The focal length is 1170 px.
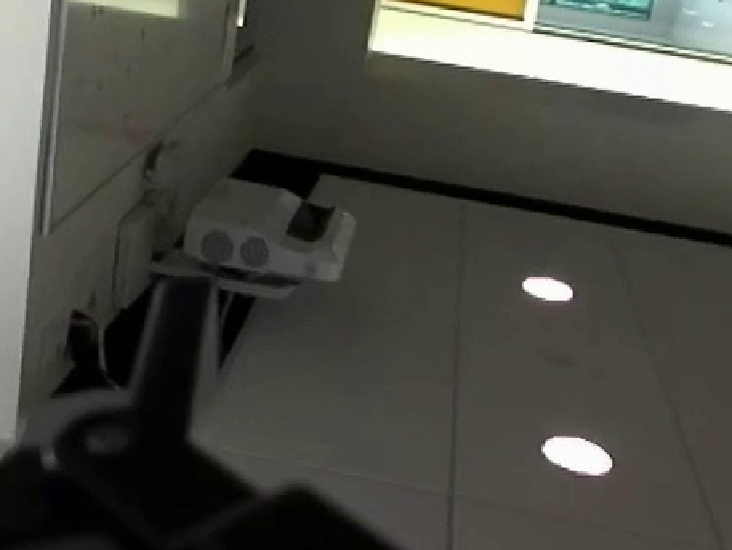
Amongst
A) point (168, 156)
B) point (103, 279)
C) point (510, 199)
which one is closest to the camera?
point (103, 279)

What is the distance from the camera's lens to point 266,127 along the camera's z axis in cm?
493.3

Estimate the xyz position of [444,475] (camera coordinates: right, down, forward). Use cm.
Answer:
(18.4, 47.5, 286.8)

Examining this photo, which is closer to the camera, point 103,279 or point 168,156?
point 103,279

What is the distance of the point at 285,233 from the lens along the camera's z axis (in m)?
3.40

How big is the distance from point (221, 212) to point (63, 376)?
706mm

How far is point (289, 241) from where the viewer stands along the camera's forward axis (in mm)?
3344

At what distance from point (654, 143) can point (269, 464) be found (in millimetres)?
2731

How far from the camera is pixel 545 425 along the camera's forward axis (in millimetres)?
3181

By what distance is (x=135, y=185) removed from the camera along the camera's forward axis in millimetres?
3298

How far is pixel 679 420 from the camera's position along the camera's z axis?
3355 mm

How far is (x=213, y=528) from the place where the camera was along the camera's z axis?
0.10 m

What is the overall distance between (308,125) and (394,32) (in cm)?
58.3

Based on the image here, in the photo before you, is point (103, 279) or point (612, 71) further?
point (612, 71)

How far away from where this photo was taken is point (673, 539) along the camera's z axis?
2.77 metres

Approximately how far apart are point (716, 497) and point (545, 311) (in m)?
1.06

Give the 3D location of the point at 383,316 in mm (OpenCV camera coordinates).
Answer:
(51, 126, 3682)

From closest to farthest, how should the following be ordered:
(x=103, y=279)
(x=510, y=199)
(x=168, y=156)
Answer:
1. (x=103, y=279)
2. (x=168, y=156)
3. (x=510, y=199)

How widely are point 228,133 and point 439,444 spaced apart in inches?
74.38

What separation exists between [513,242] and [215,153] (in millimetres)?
1184

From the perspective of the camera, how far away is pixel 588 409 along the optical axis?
10.909ft

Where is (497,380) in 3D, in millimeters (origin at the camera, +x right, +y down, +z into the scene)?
(370, 297, 3403)
